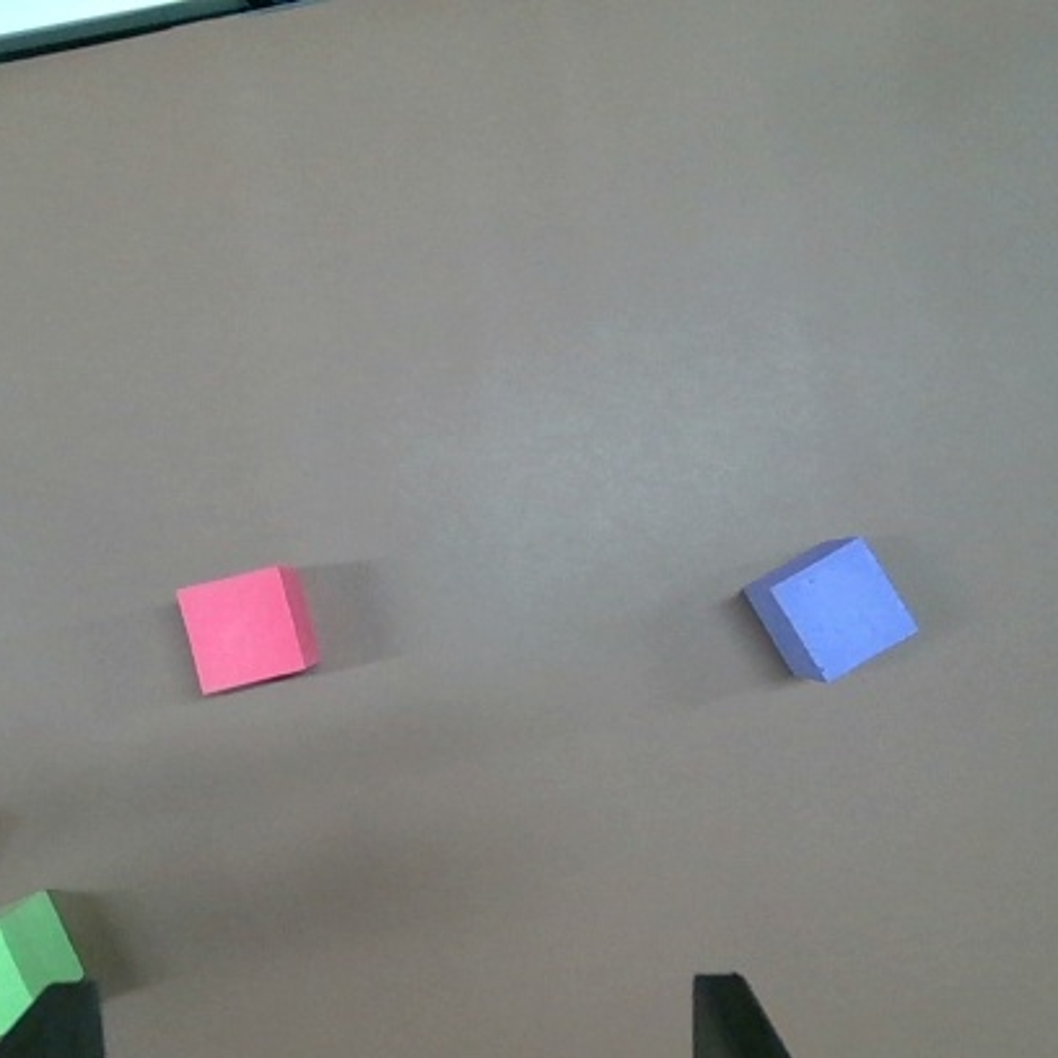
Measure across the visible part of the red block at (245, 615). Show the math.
Real span ≈ 5.8 cm
Opposite edges: (236, 577), (262, 680)
Apparent span = √((262 − 236)² + (680 − 577)²) = 106 px
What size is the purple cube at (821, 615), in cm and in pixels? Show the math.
Real span ≈ 6.9 cm
Opposite edges: (775, 642), (885, 579)
Apparent span = √((885 − 775)² + (642 − 579)²) = 127 px
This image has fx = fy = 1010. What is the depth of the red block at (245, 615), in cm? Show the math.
Distance from the camera = focal length × real span ÷ apparent span = 1010 × 5.8 ÷ 106 = 55.3 cm
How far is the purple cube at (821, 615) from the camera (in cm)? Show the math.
Distance from the camera = focal length × real span ÷ apparent span = 1010 × 6.9 ÷ 127 = 54.9 cm
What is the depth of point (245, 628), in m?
0.55
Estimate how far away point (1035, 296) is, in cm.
59.6
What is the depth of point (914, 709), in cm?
60.7
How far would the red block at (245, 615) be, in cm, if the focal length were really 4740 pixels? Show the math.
Distance from the camera = focal length × real span ÷ apparent span = 4740 × 5.8 ÷ 106 = 259.4 cm
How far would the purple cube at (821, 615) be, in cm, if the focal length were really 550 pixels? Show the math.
Distance from the camera = focal length × real span ÷ apparent span = 550 × 6.9 ÷ 127 = 29.9 cm
